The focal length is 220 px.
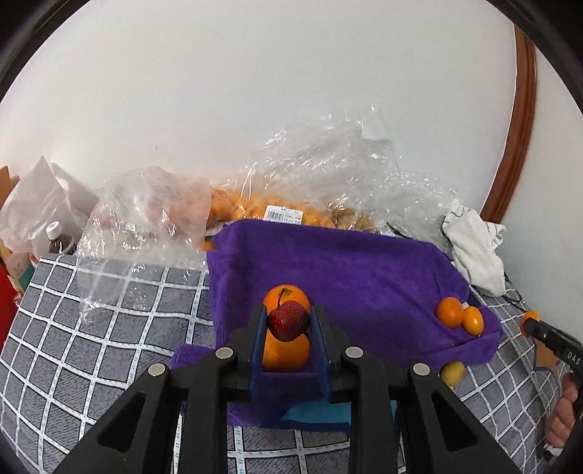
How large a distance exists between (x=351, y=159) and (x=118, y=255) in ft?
1.302

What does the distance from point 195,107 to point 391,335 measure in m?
0.440

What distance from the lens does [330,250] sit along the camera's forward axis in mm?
309

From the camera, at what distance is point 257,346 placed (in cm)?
8.6

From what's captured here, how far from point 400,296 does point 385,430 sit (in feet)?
0.829

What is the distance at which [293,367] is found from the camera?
0.491 ft

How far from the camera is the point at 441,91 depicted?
11.75 inches

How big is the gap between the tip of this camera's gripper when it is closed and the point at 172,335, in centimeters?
11.4

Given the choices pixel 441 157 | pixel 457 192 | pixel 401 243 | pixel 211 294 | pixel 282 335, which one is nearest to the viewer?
pixel 282 335

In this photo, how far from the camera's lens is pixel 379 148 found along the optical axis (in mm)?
378

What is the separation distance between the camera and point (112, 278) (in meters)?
0.192

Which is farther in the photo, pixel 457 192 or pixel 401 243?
pixel 457 192

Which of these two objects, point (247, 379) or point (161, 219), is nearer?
point (247, 379)

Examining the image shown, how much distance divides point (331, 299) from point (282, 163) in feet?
0.782

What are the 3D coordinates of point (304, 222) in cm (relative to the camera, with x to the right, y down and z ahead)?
(2.3, -4.6, 33.9)

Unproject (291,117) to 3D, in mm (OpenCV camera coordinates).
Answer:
(5, -232, 335)

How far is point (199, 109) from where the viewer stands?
0.304 m

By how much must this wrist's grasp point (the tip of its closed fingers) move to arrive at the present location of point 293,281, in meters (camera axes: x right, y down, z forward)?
(0.005, -0.001, 0.124)

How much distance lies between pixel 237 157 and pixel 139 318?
1.004 feet

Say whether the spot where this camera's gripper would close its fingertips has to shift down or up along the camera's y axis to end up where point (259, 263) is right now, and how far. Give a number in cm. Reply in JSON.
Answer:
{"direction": "up", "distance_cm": 2.1}

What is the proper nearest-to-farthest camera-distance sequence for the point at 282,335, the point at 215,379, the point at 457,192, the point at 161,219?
the point at 215,379 → the point at 282,335 → the point at 161,219 → the point at 457,192

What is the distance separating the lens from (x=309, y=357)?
0.177m

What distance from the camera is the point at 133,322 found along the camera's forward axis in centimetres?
16.5

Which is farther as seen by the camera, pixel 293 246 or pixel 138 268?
pixel 293 246

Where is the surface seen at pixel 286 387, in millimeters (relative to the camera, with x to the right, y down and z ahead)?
(-1, 87, 126)

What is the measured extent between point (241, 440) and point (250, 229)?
233 mm

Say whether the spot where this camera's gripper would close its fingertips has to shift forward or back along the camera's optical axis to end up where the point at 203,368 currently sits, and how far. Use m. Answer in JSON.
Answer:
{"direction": "back", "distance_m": 0.062}
